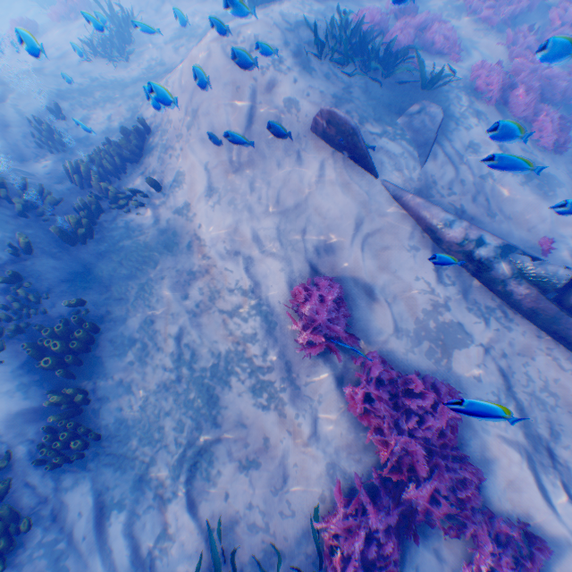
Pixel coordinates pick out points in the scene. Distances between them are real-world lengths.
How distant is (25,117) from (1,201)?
4507 mm

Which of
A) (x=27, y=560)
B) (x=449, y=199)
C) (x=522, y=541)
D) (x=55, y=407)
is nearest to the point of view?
(x=522, y=541)

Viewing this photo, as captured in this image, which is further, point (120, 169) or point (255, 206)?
point (120, 169)

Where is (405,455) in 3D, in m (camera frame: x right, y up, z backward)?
(2.00, -2.83, -4.79)

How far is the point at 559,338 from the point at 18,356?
35.6 feet

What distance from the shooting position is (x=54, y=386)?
233 inches

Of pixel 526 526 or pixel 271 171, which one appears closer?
pixel 526 526

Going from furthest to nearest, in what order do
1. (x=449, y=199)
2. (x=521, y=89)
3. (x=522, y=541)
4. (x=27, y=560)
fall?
(x=521, y=89) > (x=449, y=199) > (x=27, y=560) > (x=522, y=541)

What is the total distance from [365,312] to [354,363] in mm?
1052

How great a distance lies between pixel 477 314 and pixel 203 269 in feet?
19.3

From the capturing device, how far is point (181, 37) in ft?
39.0

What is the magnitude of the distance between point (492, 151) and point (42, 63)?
17074mm

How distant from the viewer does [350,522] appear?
449 cm

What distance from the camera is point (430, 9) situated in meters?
10.3

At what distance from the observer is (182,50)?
11.5 m

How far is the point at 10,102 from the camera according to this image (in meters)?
9.27

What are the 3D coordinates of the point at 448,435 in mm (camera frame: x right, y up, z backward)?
(2743, -2531, -4836)

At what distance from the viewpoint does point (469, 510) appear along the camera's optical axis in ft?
15.3

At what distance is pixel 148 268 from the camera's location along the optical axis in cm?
672

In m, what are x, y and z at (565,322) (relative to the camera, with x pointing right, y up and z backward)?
(5.22, -0.68, -5.35)

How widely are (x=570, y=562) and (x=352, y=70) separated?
1080 cm

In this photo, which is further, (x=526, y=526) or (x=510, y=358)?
(x=510, y=358)

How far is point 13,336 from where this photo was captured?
588 cm
